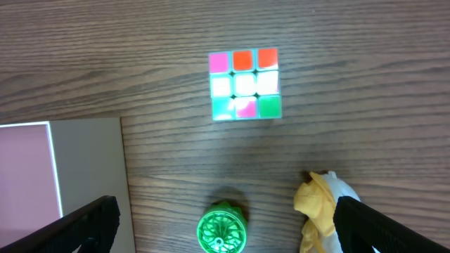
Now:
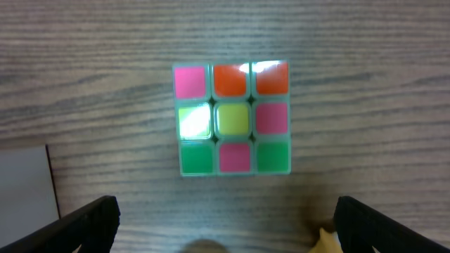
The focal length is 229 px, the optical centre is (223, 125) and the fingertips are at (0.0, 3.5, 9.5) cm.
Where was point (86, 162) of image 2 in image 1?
[145, 129]
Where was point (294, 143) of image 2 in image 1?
[292, 113]
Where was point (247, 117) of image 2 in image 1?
[253, 82]
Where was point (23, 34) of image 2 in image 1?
[111, 44]
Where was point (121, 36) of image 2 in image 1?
[172, 43]
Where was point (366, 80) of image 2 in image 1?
[343, 66]
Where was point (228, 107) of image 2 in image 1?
[241, 77]
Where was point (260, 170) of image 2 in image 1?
[262, 115]
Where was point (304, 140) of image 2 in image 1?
[299, 110]
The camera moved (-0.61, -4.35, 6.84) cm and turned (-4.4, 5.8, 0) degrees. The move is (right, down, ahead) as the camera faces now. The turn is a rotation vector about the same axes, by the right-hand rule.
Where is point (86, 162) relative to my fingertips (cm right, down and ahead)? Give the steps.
Match in image 1: (145, 129)
Lens distortion: small
Without the rotation = (145, 129) rotated by (4.4, -5.8, 0) degrees = (118, 111)
Parallax in y = 111 - 162 = -51 px
Pixels from centre = 111 - 125 = -14 px
Depth = (focal length · move down - pixels from centre · move ahead) / parallax = (229 · (-4.35) - (-14) · 6.84) / (-51) = (-996.15 - (-95.76)) / (-51) = -900.39 / (-51) = 17.7 cm
Right of the camera = (x - centre x) · depth / focal length = (86 - 223) · 17.7 / 229 = -10.6 cm
Down from the camera = (y - centre y) · depth / focal length = (162 - 125) · 17.7 / 229 = 2.9 cm
Offset = (right, down, depth) - fingertips = (-10.6, 2.9, 17.7) - (0.0, 3.5, 9.5) = (-10.6, -0.6, 8.2) cm
Between the fingers? no
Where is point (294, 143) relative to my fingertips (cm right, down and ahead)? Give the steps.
Match in image 1: (292, 113)
Lens distortion: small
Without the rotation = (292, 113) rotated by (4.4, -5.8, 0) degrees = (268, 96)
Parallax in y = 96 - 143 = -47 px
Pixels from centre = 96 - 125 = -29 px
Depth = (focal length · move down - pixels from centre · move ahead) / parallax = (229 · (-4.35) - (-29) · 6.84) / (-47) = (-996.15 - (-198.36)) / (-47) = -797.79 / (-47) = 17.0 cm
Right of the camera = (x - centre x) · depth / focal length = (294 - 223) · 17.0 / 229 = 5.3 cm
Down from the camera = (y - centre y) · depth / focal length = (143 - 125) · 17.0 / 229 = 1.3 cm
Offset = (right, down, depth) - fingertips = (5.3, 1.3, 17.0) - (0.0, 3.5, 9.5) = (5.3, -2.2, 7.5) cm
Between the fingers? no
